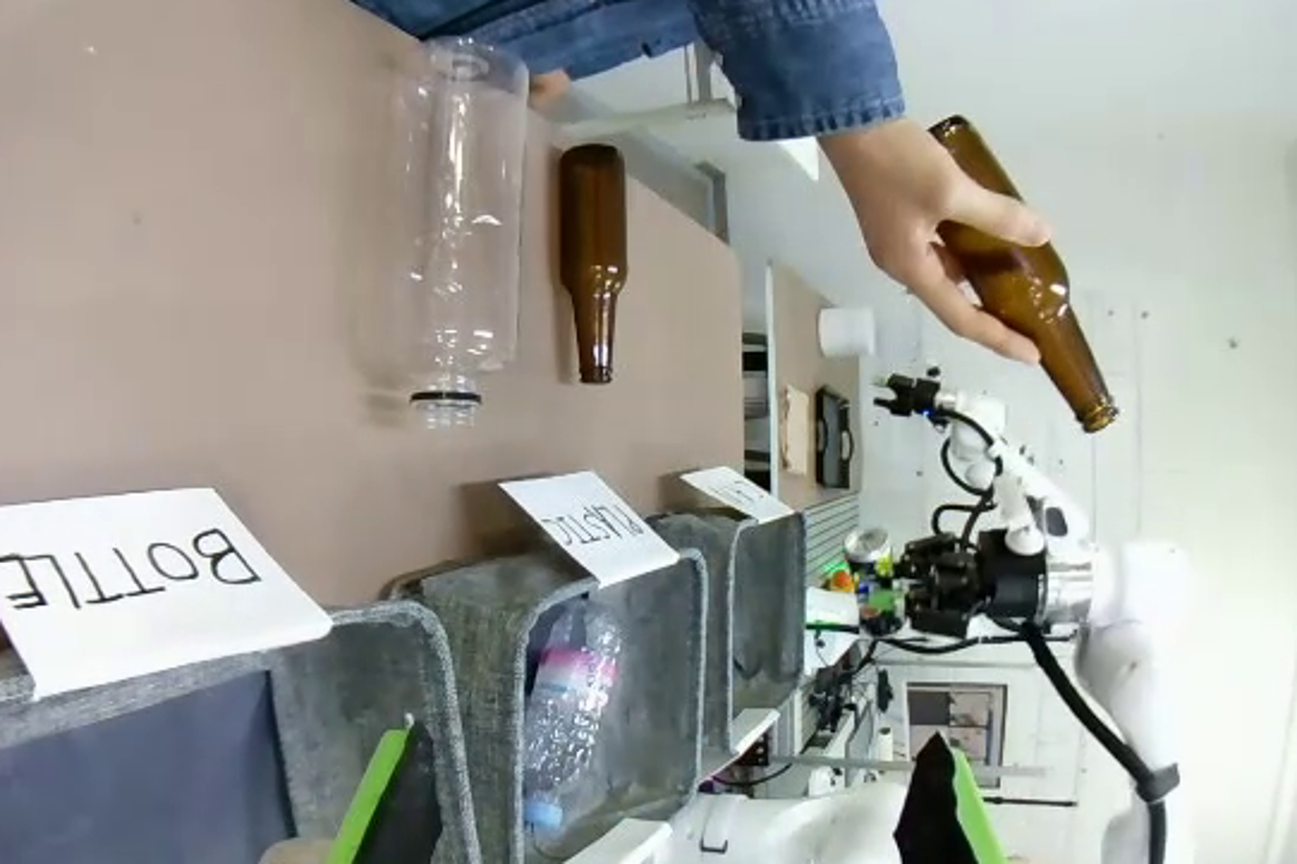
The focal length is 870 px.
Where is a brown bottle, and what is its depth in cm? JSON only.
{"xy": [592, 175], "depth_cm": 64.9}
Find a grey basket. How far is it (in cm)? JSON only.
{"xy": [757, 652], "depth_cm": 104.4}
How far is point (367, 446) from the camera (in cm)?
48.7
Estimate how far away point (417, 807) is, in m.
0.133
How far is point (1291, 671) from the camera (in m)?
2.821
